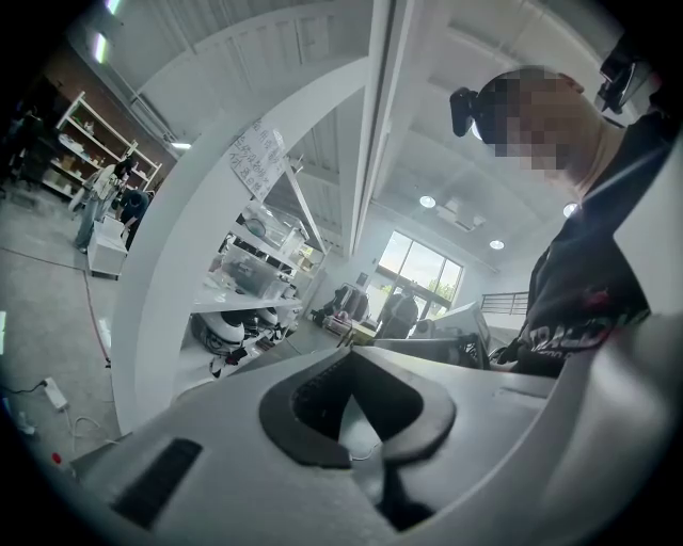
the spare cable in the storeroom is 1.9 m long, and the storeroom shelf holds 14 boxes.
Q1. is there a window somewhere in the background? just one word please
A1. yes

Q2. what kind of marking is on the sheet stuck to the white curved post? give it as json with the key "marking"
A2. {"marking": "lines of dark writing"}

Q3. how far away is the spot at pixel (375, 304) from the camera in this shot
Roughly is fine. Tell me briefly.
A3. The depth is 4.9 meters.

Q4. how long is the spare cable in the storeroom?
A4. the spare cable is 1.9 m long.

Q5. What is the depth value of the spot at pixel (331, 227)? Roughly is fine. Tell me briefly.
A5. That's 3.7 meters.

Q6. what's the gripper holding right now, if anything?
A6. it doesn't look like the gripper is holding anything.

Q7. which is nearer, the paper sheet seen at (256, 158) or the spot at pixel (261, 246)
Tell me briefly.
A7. Closer: the paper sheet seen at (256, 158)

